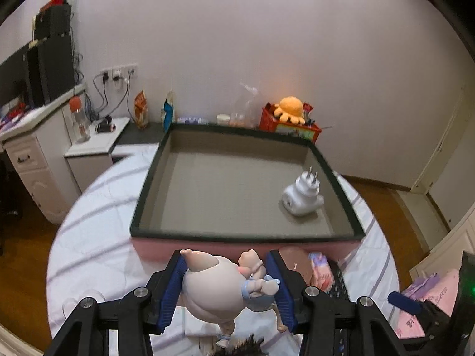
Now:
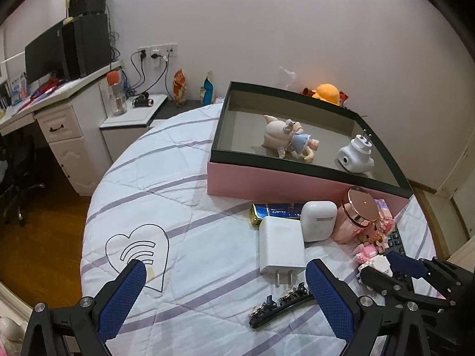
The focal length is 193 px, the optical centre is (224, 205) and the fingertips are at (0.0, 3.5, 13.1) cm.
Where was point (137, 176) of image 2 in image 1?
[81, 240]
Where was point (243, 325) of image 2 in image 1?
out of view
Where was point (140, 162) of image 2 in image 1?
[83, 224]
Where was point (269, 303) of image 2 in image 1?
out of view
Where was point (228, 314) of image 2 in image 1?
out of view
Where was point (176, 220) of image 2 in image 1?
[112, 286]
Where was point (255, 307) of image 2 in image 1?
out of view
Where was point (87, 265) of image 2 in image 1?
[52, 323]
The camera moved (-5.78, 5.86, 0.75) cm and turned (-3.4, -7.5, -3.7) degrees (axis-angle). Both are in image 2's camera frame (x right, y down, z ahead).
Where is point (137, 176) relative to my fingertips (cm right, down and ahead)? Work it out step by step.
Match in image 1: (81, 240)
Lens distortion: too large to triangulate
Depth by eye ≈ 22.1 cm
Right of the camera ≈ -10.8 cm
Down from the camera ≈ -3.5 cm
From the fingertips = (right, down, depth) − fingertips = (-10.8, -3.5, 22.1) − (0.0, 3.5, 13.1) = (-10.8, -7.0, 9.0) cm
Is that point where the fingertips would close? no
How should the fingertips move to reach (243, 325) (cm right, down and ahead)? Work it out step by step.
Match in image 1: out of view, so can't triangulate
Depth by eye ≈ 13.3 cm
Right of the camera ≈ 1.5 cm
Down from the camera ≈ 9.7 cm
From the fingertips = (right, down, depth) − fingertips = (1.5, 9.7, 13.3) − (0.0, 3.5, 13.1) = (1.5, 6.2, 0.2) cm
Is that point where the fingertips would close? no
